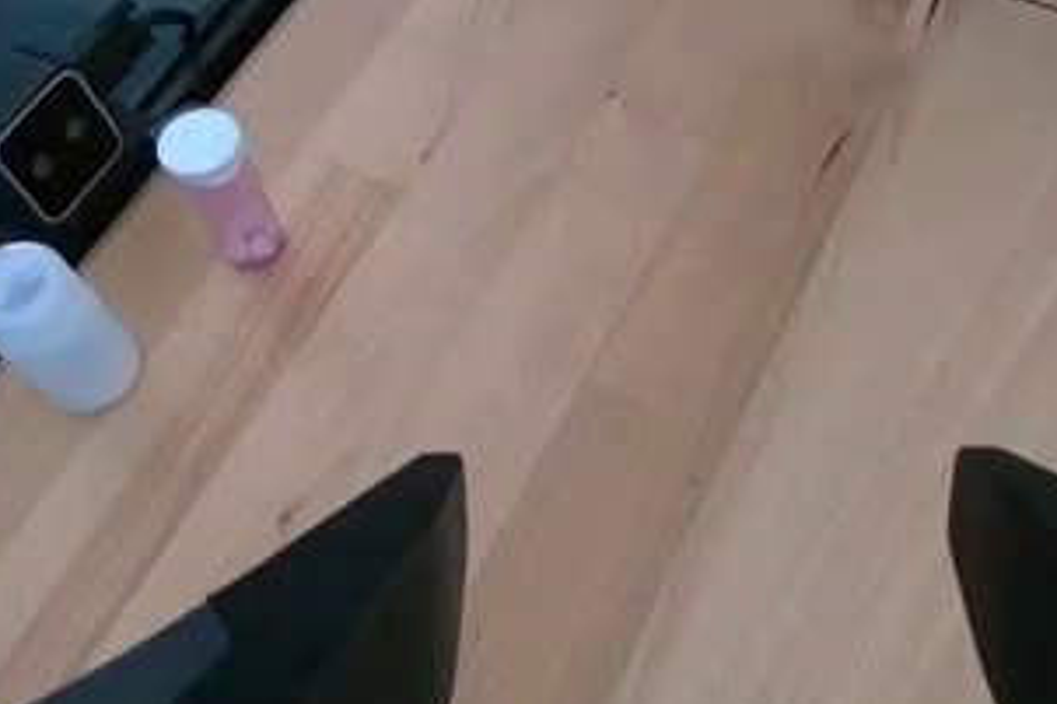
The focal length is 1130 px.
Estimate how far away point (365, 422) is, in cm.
37.6
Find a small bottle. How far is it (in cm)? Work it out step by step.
Position in the image: (33, 302)
Opposite edges: (12, 365), (89, 288)
Size in pixels = sqrt((89 - 12)**2 + (365 - 288)**2) = 109 px
Actual size ~ 3.2 cm
Distance = focal length * actual size / size in pixels = 1130 * 3.2 / 109 = 33.2 cm
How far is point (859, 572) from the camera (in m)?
0.302
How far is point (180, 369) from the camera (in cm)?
38.8
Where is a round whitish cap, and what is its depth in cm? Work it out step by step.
Position in the image: (201, 138)
Opposite edges: (159, 147), (246, 147)
Size in pixels = 246 - 159 = 87 px
Actual size ~ 2.8 cm
Distance = focal length * actual size / size in pixels = 1130 * 2.8 / 87 = 36.4 cm
